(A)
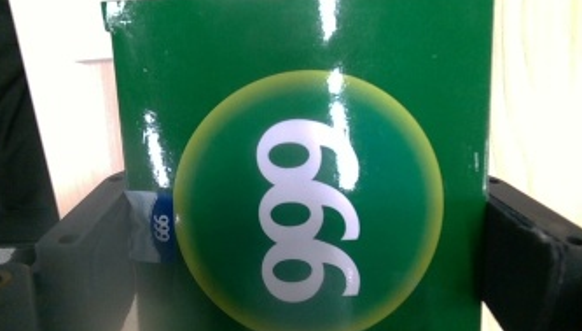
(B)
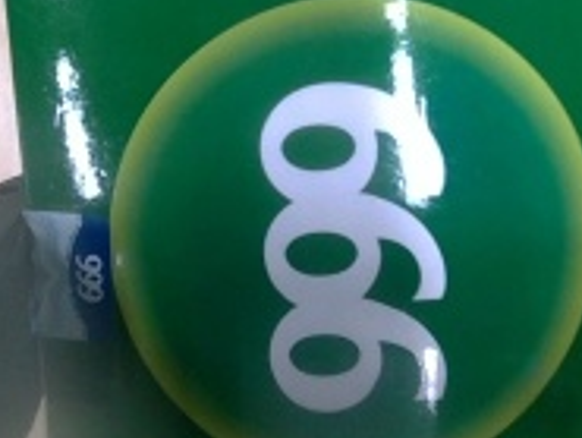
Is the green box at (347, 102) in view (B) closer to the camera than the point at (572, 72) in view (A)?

Yes.

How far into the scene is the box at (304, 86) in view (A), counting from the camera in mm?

74

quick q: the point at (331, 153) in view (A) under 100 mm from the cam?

Yes.

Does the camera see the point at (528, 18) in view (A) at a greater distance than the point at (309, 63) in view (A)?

Yes.

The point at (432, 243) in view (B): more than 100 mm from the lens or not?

No.

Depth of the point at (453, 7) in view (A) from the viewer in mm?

74

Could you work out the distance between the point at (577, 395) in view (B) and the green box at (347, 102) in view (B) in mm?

45

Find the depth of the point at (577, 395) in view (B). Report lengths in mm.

84

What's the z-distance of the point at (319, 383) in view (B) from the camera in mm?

82

